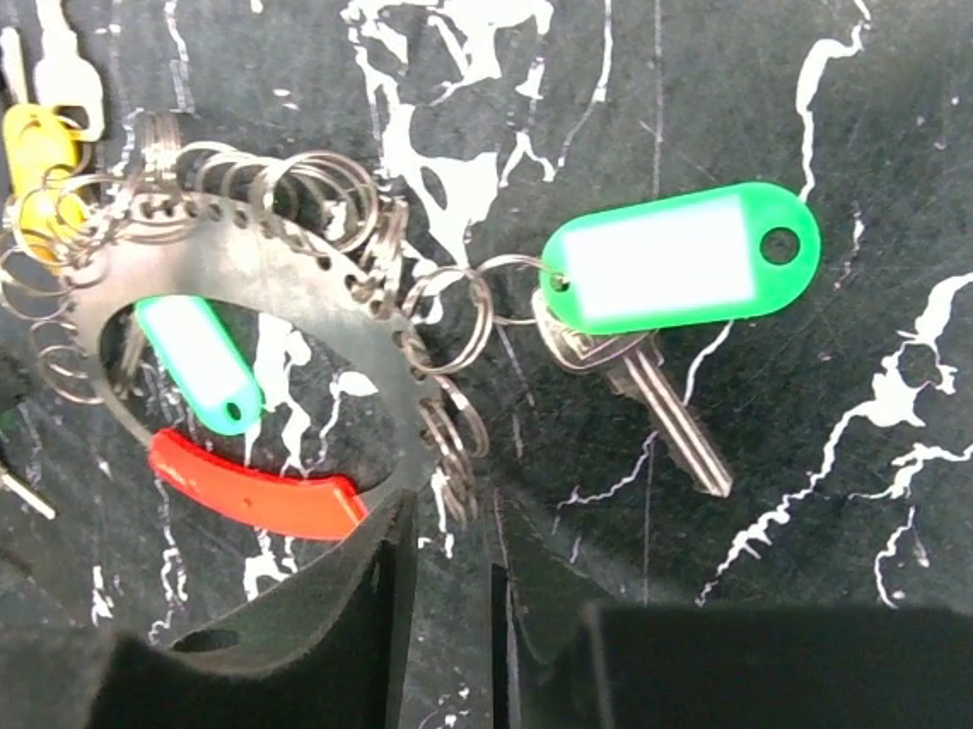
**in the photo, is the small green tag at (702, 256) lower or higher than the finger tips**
higher

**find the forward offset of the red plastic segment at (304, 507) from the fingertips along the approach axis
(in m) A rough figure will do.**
roughly 0.03 m

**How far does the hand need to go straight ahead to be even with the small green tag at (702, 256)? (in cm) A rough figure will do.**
roughly 2 cm

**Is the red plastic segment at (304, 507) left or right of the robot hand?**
left

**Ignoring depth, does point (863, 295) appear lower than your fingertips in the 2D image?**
no

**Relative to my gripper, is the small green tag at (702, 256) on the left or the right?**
right

